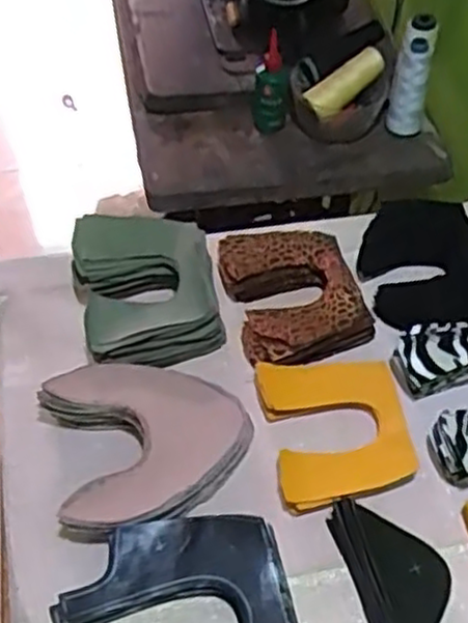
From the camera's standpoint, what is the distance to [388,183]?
1038 millimetres

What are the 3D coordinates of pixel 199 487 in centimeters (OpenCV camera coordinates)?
(-3.0, 15.2, 63.9)

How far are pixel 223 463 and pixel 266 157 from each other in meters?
0.497

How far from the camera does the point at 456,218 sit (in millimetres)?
871

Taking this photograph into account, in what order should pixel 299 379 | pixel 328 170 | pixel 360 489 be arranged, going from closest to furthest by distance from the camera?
pixel 360 489 < pixel 299 379 < pixel 328 170

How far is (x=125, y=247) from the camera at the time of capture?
80.6cm

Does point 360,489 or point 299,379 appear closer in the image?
point 360,489

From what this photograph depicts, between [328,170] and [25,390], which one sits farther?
[328,170]

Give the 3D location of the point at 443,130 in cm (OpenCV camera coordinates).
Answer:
(28.6, -24.0, 109.6)

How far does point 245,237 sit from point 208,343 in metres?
0.149

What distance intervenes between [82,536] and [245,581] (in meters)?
0.150

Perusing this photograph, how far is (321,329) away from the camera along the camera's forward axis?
772 millimetres

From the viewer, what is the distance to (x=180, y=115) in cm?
106.8

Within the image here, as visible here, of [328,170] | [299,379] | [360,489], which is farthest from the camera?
[328,170]

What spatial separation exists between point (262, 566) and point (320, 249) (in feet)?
1.241

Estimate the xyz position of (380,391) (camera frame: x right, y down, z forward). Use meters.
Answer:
(0.137, 0.077, 0.712)

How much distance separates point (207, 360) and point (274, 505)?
0.178 metres

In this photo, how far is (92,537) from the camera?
0.631 metres

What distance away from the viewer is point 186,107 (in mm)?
1080

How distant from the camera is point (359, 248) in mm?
894

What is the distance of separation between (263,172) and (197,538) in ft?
1.776

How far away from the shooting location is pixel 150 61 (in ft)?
3.773
